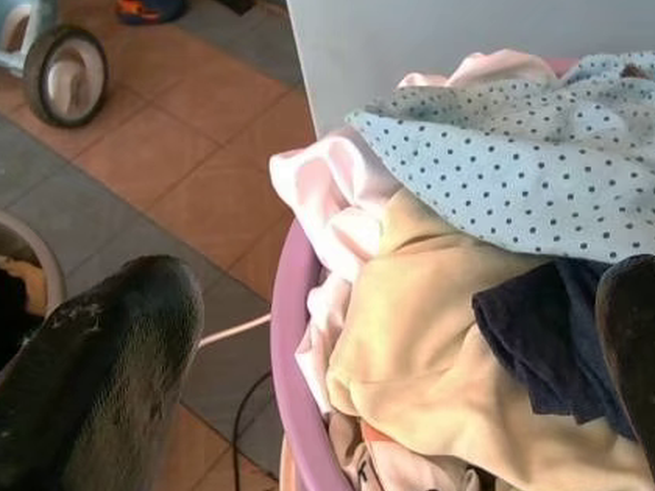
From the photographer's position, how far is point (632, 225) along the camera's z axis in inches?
7.51

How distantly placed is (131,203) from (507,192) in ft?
2.999

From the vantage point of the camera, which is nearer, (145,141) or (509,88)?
(509,88)

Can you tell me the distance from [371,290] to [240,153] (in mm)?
880

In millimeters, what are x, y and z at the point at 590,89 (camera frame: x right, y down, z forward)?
(124, -73, 291)

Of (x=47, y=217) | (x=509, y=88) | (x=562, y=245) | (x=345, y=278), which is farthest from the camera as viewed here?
(x=47, y=217)

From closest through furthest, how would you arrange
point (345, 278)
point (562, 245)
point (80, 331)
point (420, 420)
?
point (80, 331) → point (562, 245) → point (420, 420) → point (345, 278)

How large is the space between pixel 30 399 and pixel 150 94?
1.184m

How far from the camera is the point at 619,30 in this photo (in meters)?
0.396

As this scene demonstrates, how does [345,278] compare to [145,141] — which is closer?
[345,278]

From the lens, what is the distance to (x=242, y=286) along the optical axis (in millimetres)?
963

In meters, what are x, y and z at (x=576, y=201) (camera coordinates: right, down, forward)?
(0.081, -0.014, 0.200)

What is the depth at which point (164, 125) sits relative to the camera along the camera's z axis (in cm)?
113.2

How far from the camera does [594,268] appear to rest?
210mm

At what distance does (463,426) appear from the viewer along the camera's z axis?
217mm

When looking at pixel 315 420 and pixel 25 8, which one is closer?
pixel 315 420

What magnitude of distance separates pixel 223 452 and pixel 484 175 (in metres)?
0.720

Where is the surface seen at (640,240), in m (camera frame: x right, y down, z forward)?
(0.096, -0.001, 0.188)

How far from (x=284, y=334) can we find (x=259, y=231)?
746 mm

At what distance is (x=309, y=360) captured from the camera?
0.842 feet

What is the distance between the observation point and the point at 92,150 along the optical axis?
110.5 cm

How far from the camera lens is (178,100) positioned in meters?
1.164

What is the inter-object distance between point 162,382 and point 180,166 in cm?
103.1
